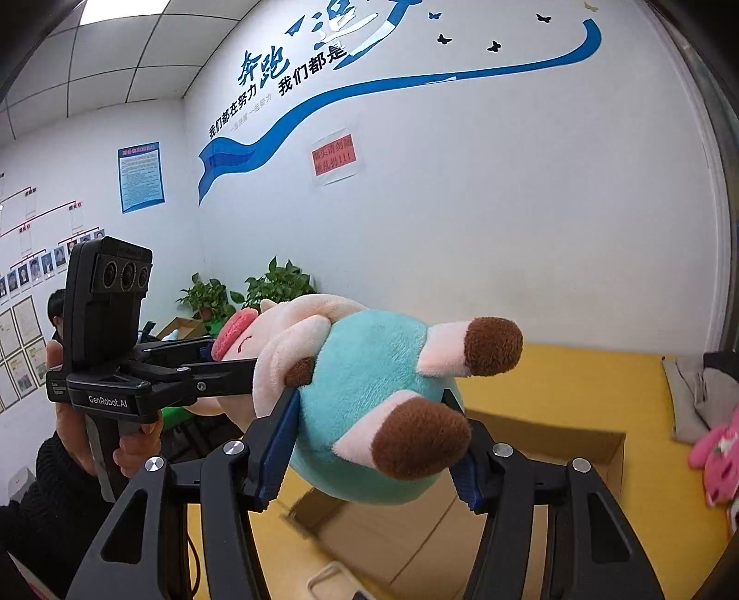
Which is further off, the spot at 339,523 or the spot at 580,204?
the spot at 580,204
How far is the spot at 543,205 to the spot at 397,261, in cm?
54.8 cm
Which has the larger distance to the camera, the spot at 432,112 or the spot at 281,194?
the spot at 281,194
what's the real distance the spot at 339,523 to the spot at 281,194
Answer in cm.
133.5 cm
What distance is the spot at 316,171 from the camera at, in cm?
107.7 cm
i need the depth for the spot at 397,261
Answer in cm.
101.5 cm
